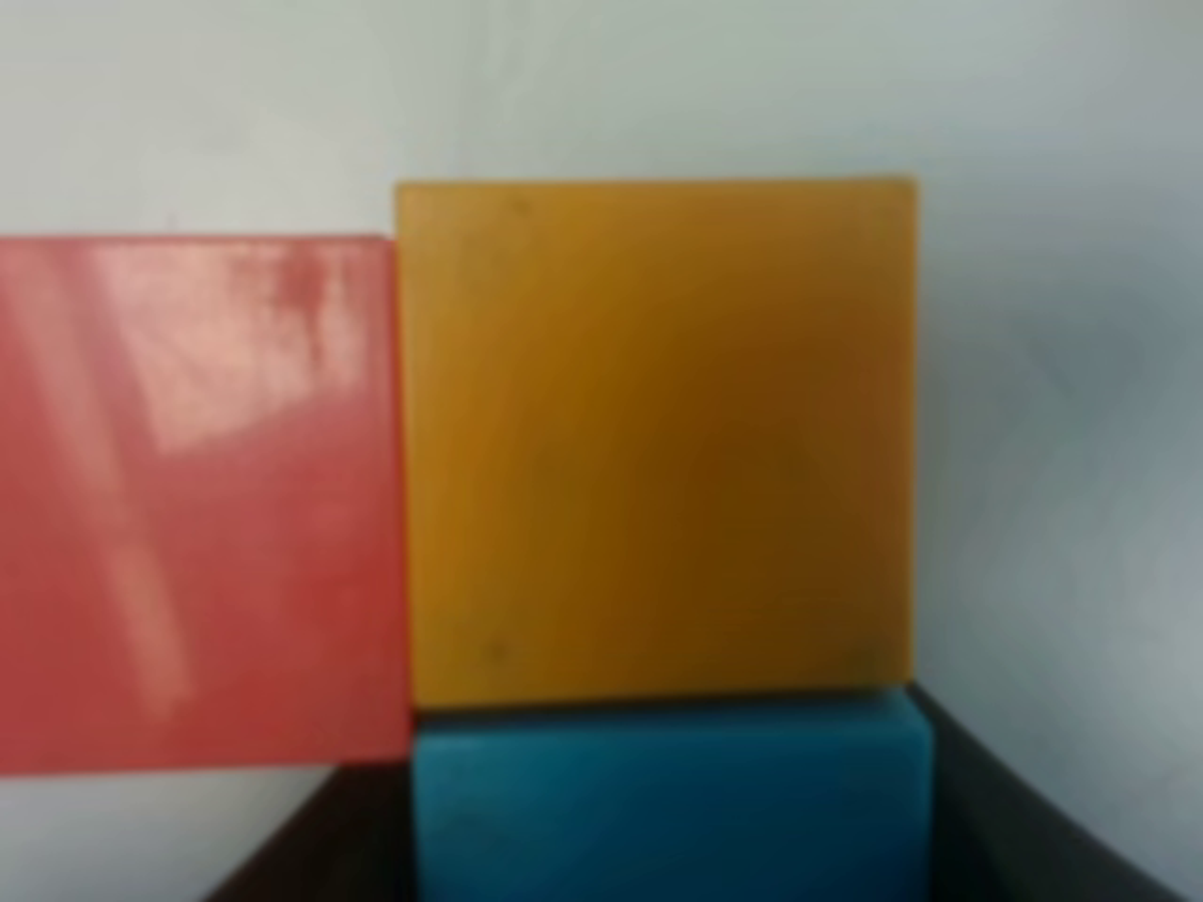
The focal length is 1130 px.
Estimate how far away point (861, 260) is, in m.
0.096
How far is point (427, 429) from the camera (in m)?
0.093
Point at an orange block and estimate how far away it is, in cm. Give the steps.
Pixel: (658, 376)
Opposite edges: (657, 183), (663, 696)
Span in the image = √((663 − 657)² + (696 − 183)²) = 513 px
Real span ≈ 4.3 cm
Distance from the camera = focal length × real span / span in the image = 1130 × 4.3 / 513 = 9.5 cm
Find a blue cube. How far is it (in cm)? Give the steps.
Pixel: (765, 799)
Opposite edges: (416, 796), (929, 796)
Span in the image = 929 − 416 = 513 px
Real span ≈ 4.3 cm
Distance from the camera = focal length × real span / span in the image = 1130 × 4.3 / 513 = 9.5 cm
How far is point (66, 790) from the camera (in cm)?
12.3
